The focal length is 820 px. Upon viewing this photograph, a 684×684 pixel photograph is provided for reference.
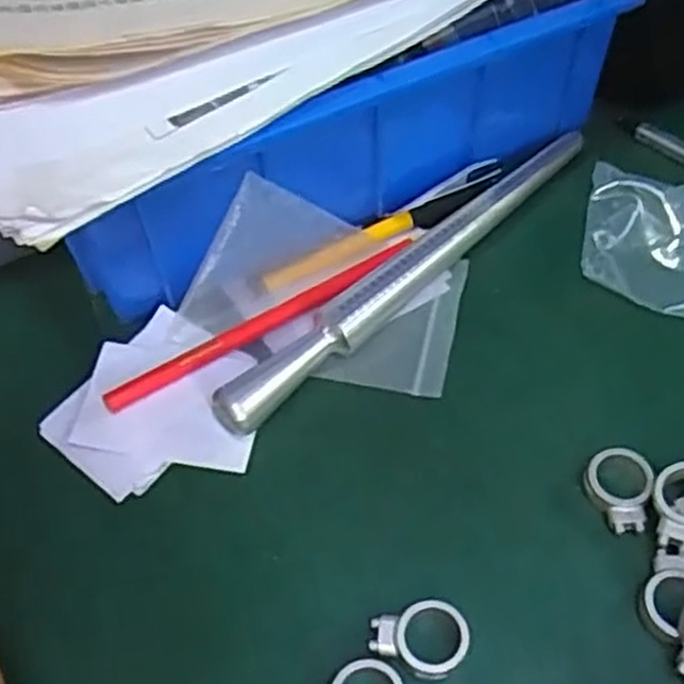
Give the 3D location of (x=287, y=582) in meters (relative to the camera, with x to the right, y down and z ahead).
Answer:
(-0.020, 0.091, 0.308)

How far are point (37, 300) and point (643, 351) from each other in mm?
284

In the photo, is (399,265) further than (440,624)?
Yes

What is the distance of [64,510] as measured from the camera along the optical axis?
335 millimetres

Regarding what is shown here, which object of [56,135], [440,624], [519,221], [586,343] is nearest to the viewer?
[440,624]

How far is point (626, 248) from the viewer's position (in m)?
0.389

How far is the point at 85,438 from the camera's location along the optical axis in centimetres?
34.5

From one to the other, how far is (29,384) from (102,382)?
3.8 centimetres

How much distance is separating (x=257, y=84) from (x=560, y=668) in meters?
0.250

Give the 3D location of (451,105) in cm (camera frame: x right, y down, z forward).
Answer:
(5.0, -10.7, 37.7)

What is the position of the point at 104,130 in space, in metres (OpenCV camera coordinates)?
(-0.093, -0.083, 0.331)

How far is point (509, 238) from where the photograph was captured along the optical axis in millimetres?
404

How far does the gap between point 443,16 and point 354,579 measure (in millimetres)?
235

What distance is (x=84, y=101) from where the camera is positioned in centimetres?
34.3

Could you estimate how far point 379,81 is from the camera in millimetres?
347

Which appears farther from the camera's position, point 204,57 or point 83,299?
point 83,299

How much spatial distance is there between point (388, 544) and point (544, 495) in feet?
0.215

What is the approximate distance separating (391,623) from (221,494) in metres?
0.090

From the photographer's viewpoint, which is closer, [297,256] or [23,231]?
[23,231]

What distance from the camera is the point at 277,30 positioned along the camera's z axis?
351 millimetres

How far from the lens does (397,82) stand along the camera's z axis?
0.347m

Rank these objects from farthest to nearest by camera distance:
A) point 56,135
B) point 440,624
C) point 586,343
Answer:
point 586,343 → point 56,135 → point 440,624

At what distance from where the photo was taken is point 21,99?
13.37 inches
